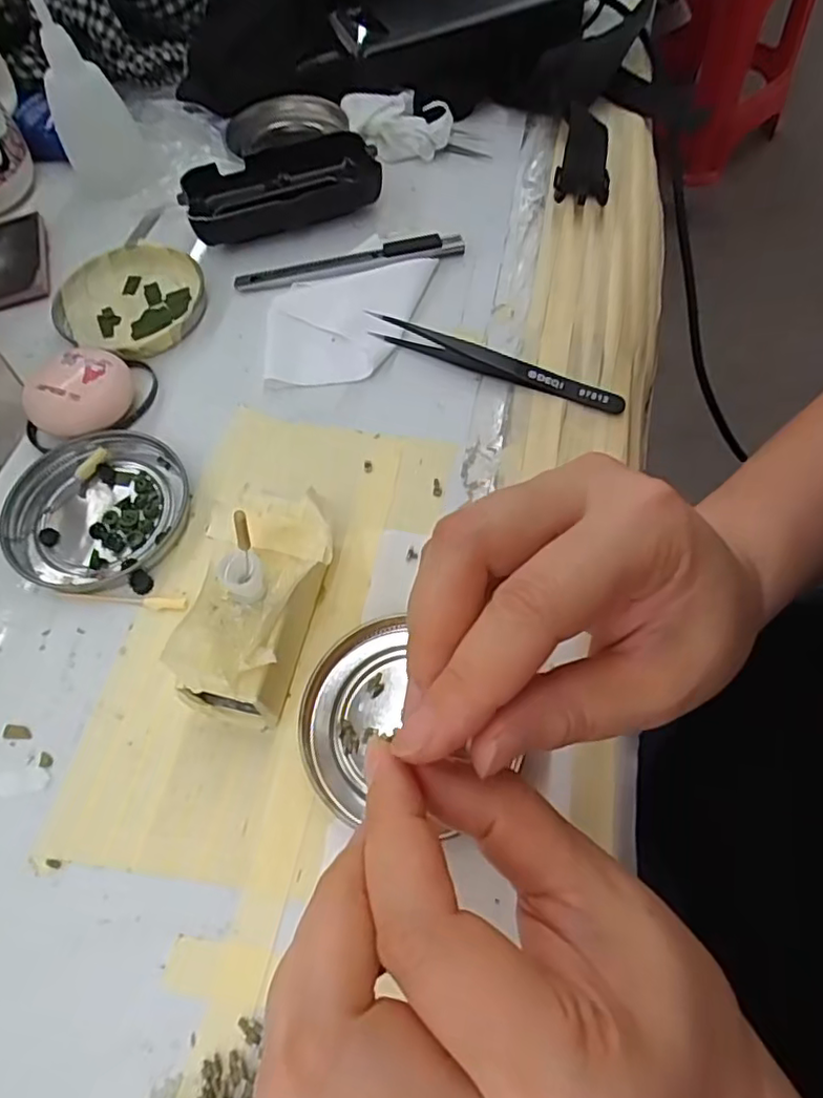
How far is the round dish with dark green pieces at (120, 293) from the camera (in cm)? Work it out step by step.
Opposite edges: (52, 300), (207, 300)
Real size across the view ~ 8.3 cm
Size in the image = 207 - 52 = 155 px
Focal length ~ 640 px
Depth = focal length * real size / size in the image = 640 * 8.3 / 155 = 34.3 cm
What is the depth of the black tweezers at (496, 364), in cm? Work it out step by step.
Opposite edges: (367, 315), (625, 401)
Real size across the view ~ 13.1 cm
Size in the image = sqrt((625 - 367)**2 + (401 - 315)**2) = 272 px
Depth = focal length * real size / size in the image = 640 * 13.1 / 272 = 30.8 cm
